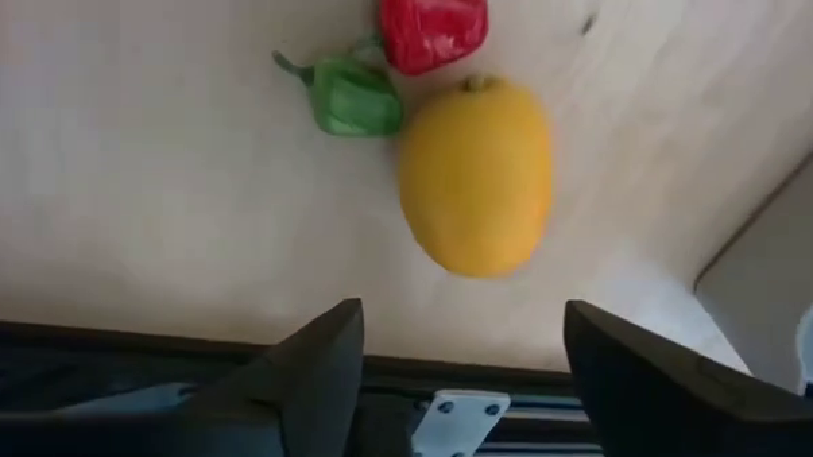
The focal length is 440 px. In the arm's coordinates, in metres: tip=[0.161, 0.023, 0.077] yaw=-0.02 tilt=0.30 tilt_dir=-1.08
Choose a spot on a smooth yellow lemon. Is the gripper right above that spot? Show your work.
Smooth yellow lemon: at (473, 170)
Spot straight below the gripper: (434, 221)
Offset right in the image ≈ 0.012 m
Offset up in the image ≈ 0.018 m
Image right, in the arm's axes = (cos(yaw), sin(yaw)) = (cos(-0.02), sin(-0.02)) = (1.000, -0.020)
Image up, in the arm's axes = (-sin(yaw), cos(yaw)) = (0.020, 1.000)
Move = offset right × image right + offset up × image up = 0.012 × (1.000, -0.020) + 0.018 × (0.020, 1.000) = (0.012, 0.018) m
Target = tip + move = (0.161, 0.023) + (0.012, 0.018) = (0.173, 0.041) m
Distance to move = √(0.012² + 0.018²) = 0.022 m
Lined up (within 0.02 m)? 0.022 ≥ 0.02, so no
